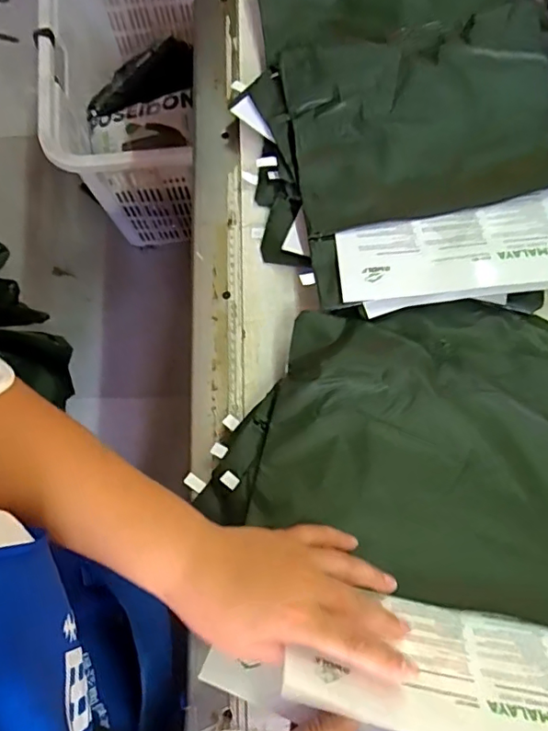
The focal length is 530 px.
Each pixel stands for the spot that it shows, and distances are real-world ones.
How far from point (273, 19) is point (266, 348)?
398mm

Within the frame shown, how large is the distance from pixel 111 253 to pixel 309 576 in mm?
1346

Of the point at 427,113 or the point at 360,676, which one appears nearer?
the point at 360,676

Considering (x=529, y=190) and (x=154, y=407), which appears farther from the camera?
(x=154, y=407)

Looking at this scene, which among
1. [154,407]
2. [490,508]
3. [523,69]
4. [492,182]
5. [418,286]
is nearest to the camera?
[490,508]

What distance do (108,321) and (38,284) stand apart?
0.708ft

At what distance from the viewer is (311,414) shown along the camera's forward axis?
1.425ft

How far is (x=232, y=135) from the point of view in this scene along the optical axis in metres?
0.60

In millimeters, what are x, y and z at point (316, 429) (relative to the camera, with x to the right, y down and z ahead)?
(35, 54, 431)

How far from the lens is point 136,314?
146.9 cm

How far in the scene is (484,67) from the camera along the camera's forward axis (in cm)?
57.4

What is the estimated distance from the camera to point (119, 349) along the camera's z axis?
1.43 meters

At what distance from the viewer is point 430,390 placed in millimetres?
437

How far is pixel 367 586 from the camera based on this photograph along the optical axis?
351 mm

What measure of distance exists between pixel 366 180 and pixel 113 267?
111.6 cm

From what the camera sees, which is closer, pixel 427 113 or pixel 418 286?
pixel 418 286

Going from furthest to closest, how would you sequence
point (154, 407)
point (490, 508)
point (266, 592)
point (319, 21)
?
point (154, 407), point (319, 21), point (490, 508), point (266, 592)

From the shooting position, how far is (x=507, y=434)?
431 millimetres

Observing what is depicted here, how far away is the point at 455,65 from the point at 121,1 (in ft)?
4.00

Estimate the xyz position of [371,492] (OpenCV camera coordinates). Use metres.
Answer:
(0.078, 0.102, 0.414)

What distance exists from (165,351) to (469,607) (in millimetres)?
1133

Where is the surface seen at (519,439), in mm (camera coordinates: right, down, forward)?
(205, 62, 432)

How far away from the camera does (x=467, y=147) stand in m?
0.54
